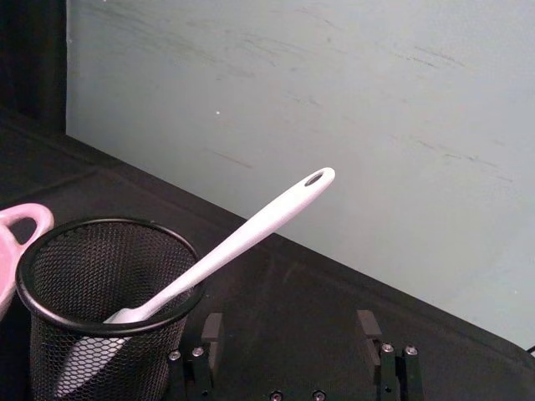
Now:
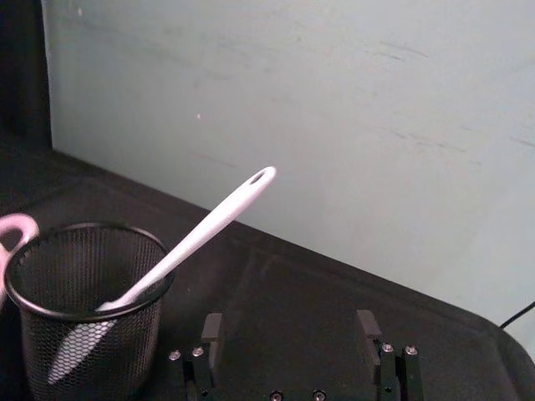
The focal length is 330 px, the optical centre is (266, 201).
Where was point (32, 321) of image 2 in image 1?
[45, 329]
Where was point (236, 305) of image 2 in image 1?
[256, 315]
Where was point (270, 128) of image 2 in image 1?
[291, 129]
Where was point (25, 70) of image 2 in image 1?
[44, 55]
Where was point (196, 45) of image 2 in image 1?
[221, 40]
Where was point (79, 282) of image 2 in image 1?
[95, 283]
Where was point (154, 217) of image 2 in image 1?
[170, 214]
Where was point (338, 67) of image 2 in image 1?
[367, 70]
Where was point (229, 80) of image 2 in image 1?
[252, 78]
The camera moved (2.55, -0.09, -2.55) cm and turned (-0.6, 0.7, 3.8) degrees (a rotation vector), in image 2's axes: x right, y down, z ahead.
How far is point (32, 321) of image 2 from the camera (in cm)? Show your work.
Match in image 1: (45, 329)
Lens distortion: small
Corrected for the turn = (45, 329) rotated by (0.6, -0.7, -3.8) degrees = (49, 341)
Disparity in y = 341 − 321 = 20 px
Pixels from centre = 341 − 201 = 140 px
Depth = (focal length × move down − pixels from centre × move ahead) ÷ disparity = (330 × (-0.09) − 140 × (-2.55)) ÷ 20 = (-29.7 − (-357)) ÷ 20 = 327.3 ÷ 20 = 16.4 cm
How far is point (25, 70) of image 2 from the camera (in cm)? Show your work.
Match in image 1: (44, 55)
Lens distortion: small
Corrected for the turn = (44, 55) rotated by (0.6, -0.7, -3.8) degrees = (28, 65)
Disparity in y = 65 − 70 = -5 px, too small to triangulate
Depth by eye ≈ 75.2 cm
